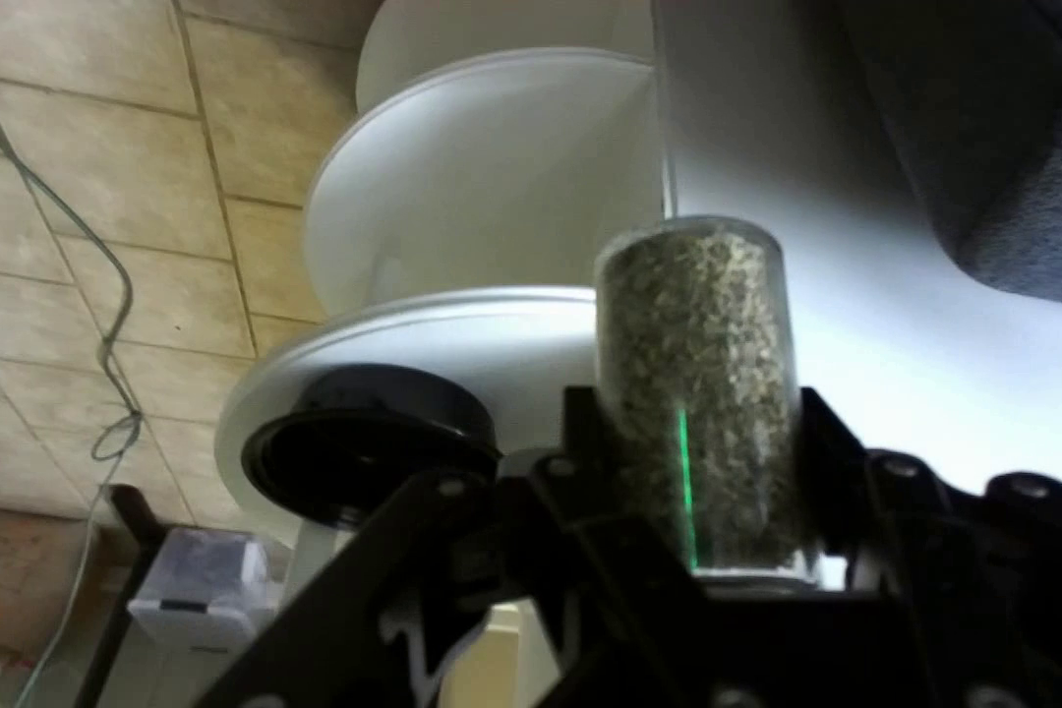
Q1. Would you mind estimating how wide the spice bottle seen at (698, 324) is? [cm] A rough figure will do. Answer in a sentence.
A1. Width-wise, the spice bottle seen at (698, 324) comes in at 4cm.

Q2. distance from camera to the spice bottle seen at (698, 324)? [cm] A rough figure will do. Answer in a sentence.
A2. The distance from the camera to the spice bottle seen at (698, 324) is 15cm.

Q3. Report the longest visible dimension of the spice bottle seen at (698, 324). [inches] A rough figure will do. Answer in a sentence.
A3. In real life, the spice bottle seen at (698, 324) is about 3in long.

